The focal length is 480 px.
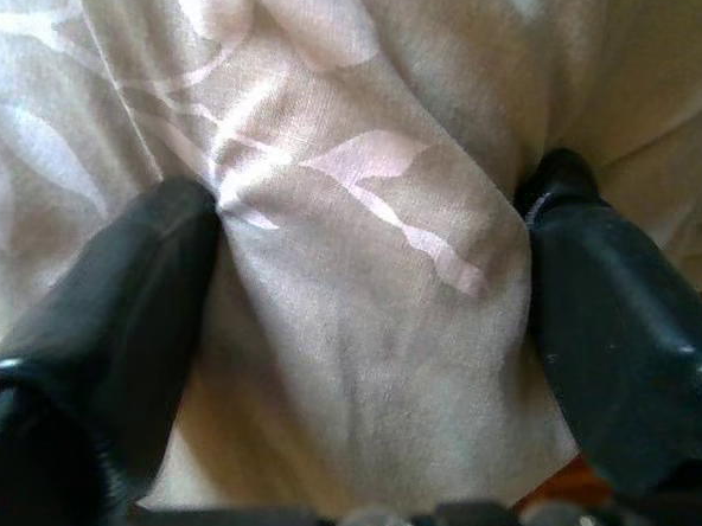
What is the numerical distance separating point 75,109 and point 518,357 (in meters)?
0.087

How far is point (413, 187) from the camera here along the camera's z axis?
74mm

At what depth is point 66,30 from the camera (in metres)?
0.075

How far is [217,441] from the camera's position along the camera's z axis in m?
0.088

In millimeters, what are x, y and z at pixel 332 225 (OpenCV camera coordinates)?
(-3, -6, 78)

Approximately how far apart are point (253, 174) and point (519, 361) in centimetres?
5.6

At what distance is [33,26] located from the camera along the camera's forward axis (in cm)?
7.5

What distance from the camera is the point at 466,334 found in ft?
0.265

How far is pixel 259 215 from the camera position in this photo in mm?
82

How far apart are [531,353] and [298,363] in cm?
4.2

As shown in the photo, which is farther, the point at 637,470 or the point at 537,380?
the point at 537,380

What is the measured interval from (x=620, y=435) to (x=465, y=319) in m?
0.028

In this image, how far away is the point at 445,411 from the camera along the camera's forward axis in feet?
0.279

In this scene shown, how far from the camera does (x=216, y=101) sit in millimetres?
77

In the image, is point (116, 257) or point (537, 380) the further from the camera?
point (537, 380)

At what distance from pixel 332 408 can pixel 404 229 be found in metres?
0.036

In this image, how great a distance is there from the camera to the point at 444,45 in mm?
70

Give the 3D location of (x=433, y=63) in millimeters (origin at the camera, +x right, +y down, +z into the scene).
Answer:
(12, -30, 71)

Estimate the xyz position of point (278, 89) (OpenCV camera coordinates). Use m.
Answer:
(-0.011, -0.027, 0.073)

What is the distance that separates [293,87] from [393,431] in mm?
62

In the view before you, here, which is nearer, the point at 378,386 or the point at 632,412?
the point at 632,412
